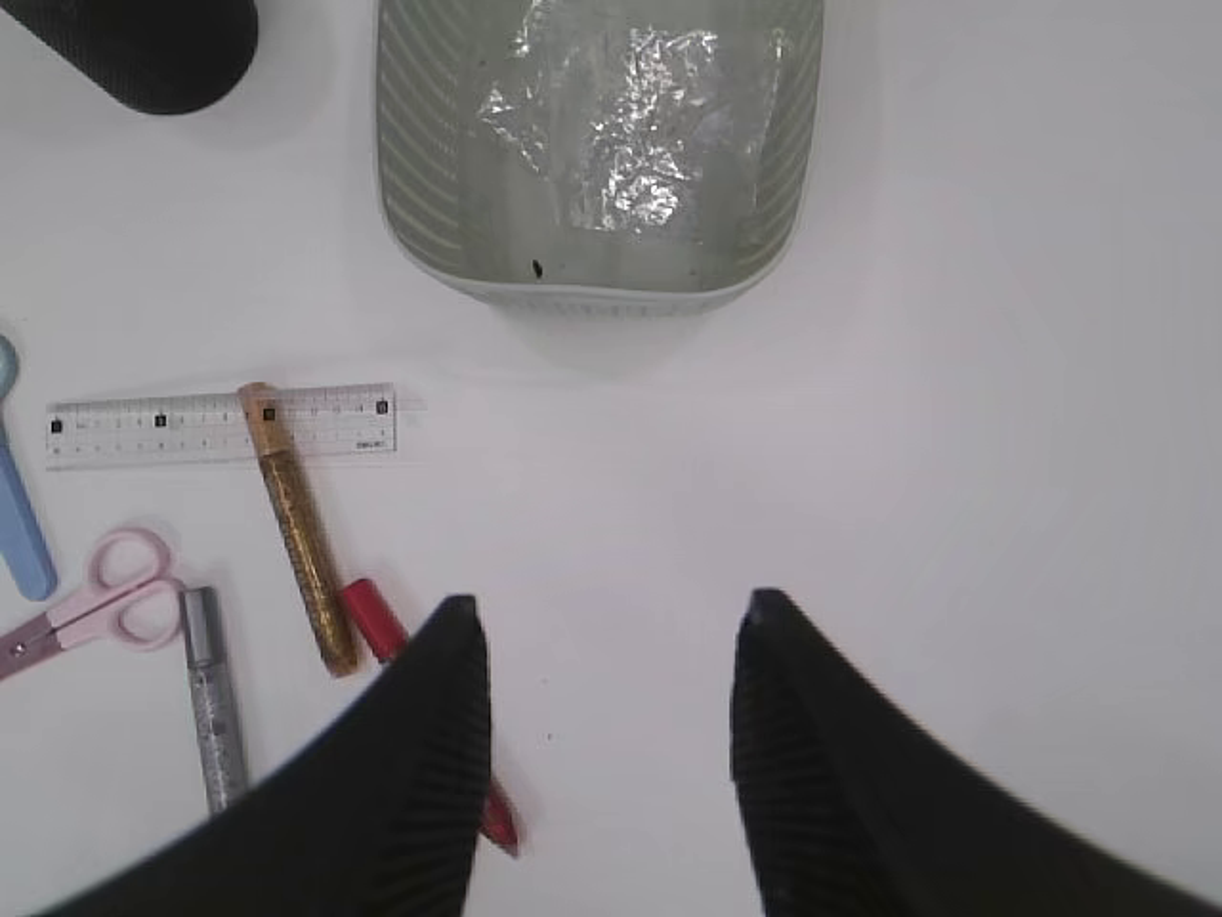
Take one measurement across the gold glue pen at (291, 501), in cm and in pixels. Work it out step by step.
Physical size: about 13.1 cm
Endpoints: (253, 384), (347, 672)
Size in the image = sqrt((347 - 253)^2 + (672 - 384)^2) = 303 px
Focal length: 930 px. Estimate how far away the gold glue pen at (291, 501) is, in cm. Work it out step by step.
Depth = focal length * physical size / size in the image = 930 * 13.1 / 303 = 40.2 cm
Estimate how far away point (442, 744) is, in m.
0.088
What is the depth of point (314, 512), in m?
0.407
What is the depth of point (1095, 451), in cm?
40.0
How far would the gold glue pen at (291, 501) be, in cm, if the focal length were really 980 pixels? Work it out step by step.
Depth = focal length * physical size / size in the image = 980 * 13.1 / 303 = 42.4 cm
